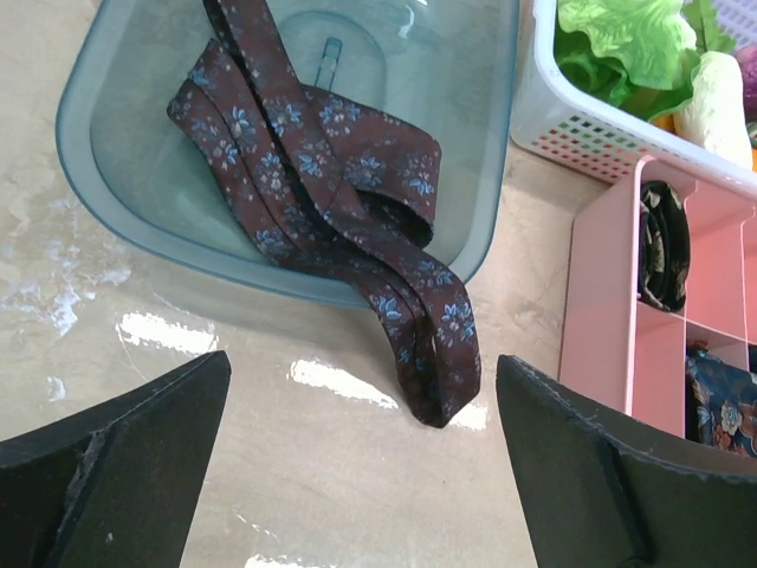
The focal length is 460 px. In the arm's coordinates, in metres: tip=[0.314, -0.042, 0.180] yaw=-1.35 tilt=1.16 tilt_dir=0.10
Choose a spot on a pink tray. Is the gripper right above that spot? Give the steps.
Pink tray: pixel (623, 348)
Going straight down, the gripper lands at: (300, 399)
Error right in the picture ≈ 0.193 m
Error up in the picture ≈ 0.030 m
Picture right, in the arm's axes = (cos(yaw), sin(yaw)) = (cos(-1.35), sin(-1.35)) = (0.219, -0.976)
Picture up, in the arm's axes = (-sin(yaw), cos(yaw)) = (0.976, 0.219)
Move = error right × picture right + error up × picture up = 0.193 × (0.219, -0.976) + 0.030 × (0.976, 0.219) = (0.072, -0.182) m
Goal = tip + move = (0.314, -0.042) + (0.072, -0.182) = (0.386, -0.224) m
Length of the move = √(0.072² + (-0.182)²) = 0.196 m
Lined up (within 0.02 m)? 0.196 ≥ 0.02, so no
